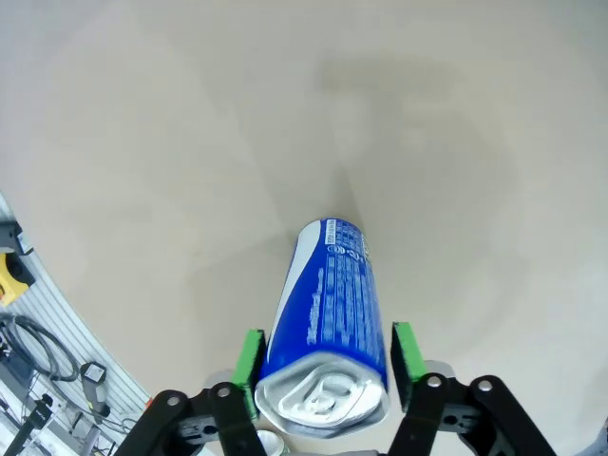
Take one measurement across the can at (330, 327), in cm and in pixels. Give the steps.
Real size ≈ 4.3 cm
Endpoints: (272, 330), (381, 326)
Size in pixels = √((381 − 272)² + (330 − 326)²) = 109 px
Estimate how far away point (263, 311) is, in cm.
27.5
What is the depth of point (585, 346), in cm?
26.3
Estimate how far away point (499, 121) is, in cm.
18.8
